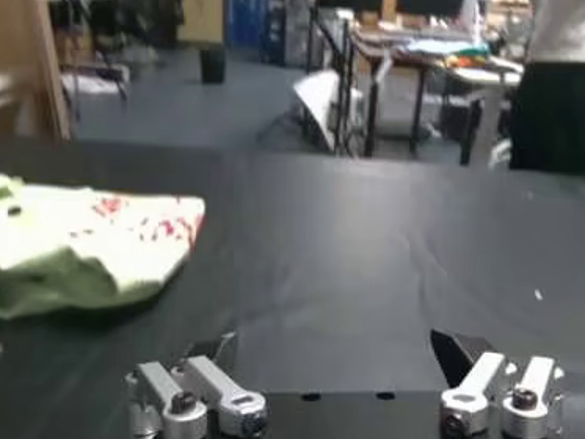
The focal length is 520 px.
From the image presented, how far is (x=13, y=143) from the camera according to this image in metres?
0.770

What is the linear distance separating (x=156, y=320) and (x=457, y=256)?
302 mm

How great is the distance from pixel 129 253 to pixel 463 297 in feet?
0.959

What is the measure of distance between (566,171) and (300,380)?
2.543 ft

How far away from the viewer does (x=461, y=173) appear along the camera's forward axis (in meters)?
0.742

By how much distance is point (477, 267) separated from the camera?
1.657ft

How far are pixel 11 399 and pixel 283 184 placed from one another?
0.416 meters

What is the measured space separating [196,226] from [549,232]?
0.396m

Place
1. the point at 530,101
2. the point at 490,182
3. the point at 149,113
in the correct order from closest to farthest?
1. the point at 490,182
2. the point at 530,101
3. the point at 149,113

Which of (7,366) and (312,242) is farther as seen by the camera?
(312,242)

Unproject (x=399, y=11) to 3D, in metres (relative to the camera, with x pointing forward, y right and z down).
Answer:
(3.793, 0.792, -1.537)

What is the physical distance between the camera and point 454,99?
3899mm

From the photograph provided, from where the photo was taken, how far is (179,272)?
18.63 inches

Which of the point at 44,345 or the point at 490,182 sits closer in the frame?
the point at 44,345

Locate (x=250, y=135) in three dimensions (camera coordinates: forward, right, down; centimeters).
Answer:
(371.8, -29.9, -59.9)

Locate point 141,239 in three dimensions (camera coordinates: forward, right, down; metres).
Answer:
(0.462, -0.133, 0.017)

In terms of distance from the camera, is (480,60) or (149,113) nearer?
(480,60)

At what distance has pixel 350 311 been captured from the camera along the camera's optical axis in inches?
16.95

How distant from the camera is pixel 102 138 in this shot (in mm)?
3505

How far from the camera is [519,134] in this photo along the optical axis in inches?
39.18

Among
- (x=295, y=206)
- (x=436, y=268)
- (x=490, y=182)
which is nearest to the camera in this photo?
(x=436, y=268)

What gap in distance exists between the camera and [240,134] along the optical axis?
374.9 cm

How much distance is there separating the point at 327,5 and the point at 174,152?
1748 mm
